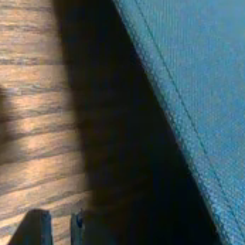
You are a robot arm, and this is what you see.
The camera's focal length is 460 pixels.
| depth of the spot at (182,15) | 4.6 inches. |
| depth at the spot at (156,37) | 4.2 inches. |
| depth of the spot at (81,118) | 5.4 inches. |
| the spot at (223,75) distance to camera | 4.8 inches. |
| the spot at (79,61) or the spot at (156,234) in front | The spot at (79,61). |
